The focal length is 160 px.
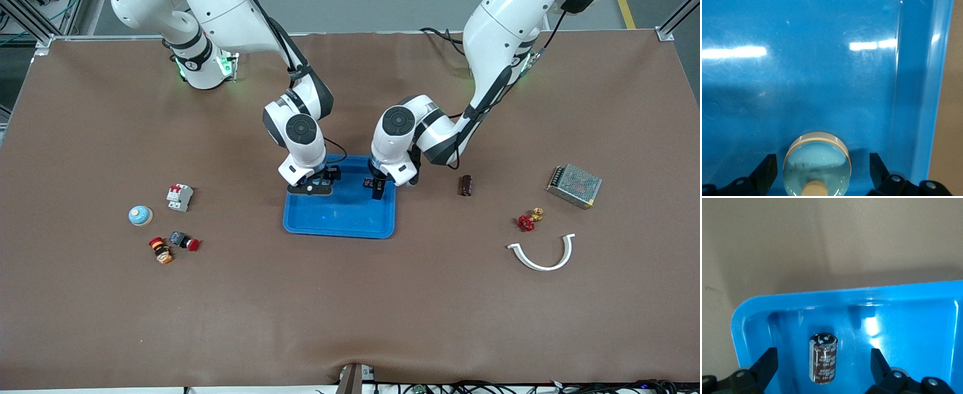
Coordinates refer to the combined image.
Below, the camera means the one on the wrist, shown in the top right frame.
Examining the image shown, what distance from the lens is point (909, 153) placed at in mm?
132

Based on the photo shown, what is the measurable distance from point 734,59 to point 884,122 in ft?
0.489

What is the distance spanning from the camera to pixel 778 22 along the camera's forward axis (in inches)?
5.30

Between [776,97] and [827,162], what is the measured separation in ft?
0.242

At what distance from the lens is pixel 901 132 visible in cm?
13.9

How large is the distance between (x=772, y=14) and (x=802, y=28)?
0.093 feet

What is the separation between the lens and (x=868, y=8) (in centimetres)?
13.2

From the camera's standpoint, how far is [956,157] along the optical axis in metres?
0.163

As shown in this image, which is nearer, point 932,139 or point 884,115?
point 932,139

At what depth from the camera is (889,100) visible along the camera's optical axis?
0.146 metres

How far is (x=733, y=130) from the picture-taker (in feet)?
0.499

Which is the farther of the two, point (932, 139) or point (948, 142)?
point (948, 142)

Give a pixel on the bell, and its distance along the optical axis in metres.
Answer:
(817,167), 0.125 metres

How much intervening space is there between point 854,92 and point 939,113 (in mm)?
88

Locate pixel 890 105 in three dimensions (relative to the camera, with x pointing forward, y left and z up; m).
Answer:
(0.147, -0.053, -0.006)

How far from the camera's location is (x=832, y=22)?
0.442ft

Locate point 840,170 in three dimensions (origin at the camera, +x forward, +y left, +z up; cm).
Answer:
(13.0, -0.5, -6.0)

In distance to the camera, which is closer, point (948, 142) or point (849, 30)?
point (849, 30)
